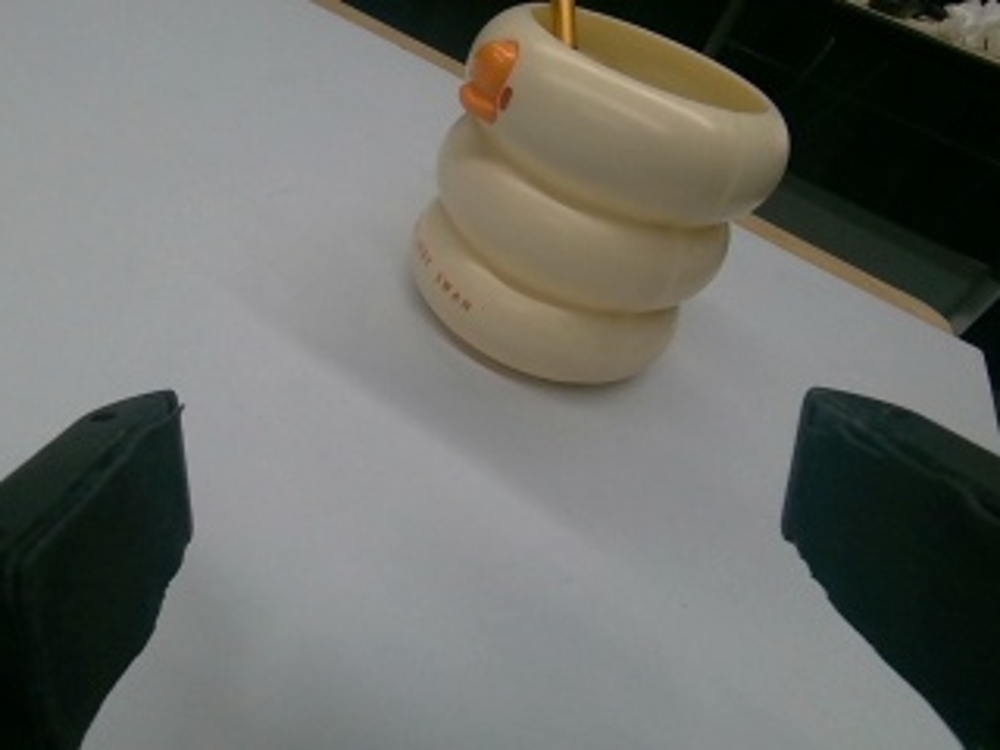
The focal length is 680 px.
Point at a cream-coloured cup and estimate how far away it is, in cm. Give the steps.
Pixel: (601, 260)
Edges: (438, 179), (698, 287)
Span in the image = √((698 - 438)² + (287 - 179)²) = 282 px
True span ≈ 8.9 cm
Distance from the camera = focal length × true span / span in the image = 680 × 8.9 / 282 = 21.5 cm
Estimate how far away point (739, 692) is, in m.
0.17
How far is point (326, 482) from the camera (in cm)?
18.2
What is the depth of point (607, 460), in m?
0.22
